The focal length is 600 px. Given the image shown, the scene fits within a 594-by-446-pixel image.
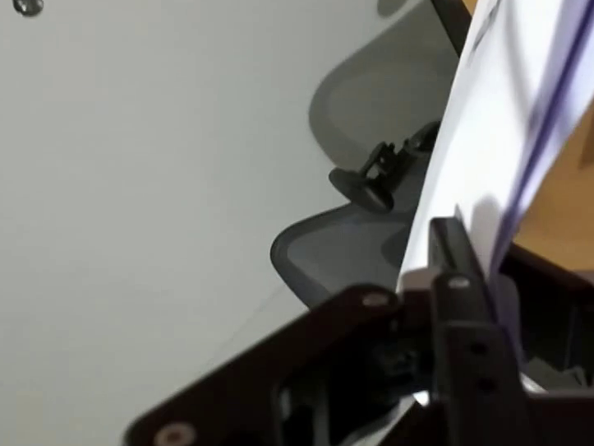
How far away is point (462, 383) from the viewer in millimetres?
88

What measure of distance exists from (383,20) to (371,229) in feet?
2.49

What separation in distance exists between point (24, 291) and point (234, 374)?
1707 mm

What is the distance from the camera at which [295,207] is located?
1911mm

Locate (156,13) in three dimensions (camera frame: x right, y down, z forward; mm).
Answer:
(-361, -544, 1596)

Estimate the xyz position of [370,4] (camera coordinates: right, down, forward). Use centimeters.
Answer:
(22.6, -67.5, 182.6)

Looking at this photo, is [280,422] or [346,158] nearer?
[280,422]

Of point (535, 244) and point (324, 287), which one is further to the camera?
point (324, 287)

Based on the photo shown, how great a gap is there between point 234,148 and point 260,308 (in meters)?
0.52

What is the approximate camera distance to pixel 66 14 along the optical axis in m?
1.53

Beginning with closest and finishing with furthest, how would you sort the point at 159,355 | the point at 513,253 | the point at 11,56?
the point at 513,253 → the point at 11,56 → the point at 159,355

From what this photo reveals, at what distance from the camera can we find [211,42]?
1.66 m

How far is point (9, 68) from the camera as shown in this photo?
1.52 m

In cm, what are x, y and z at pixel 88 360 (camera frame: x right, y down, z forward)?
(-57.4, 38.1, 176.5)

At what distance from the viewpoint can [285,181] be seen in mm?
1868

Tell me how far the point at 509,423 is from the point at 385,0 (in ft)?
6.33

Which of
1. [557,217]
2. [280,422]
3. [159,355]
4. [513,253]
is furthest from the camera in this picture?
[159,355]

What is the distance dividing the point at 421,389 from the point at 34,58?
1.61m

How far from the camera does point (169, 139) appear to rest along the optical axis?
1694mm

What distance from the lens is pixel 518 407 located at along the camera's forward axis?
82 mm

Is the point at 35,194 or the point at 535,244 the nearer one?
the point at 535,244

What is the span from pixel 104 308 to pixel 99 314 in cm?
2.0

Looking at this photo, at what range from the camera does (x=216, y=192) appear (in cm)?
179.0
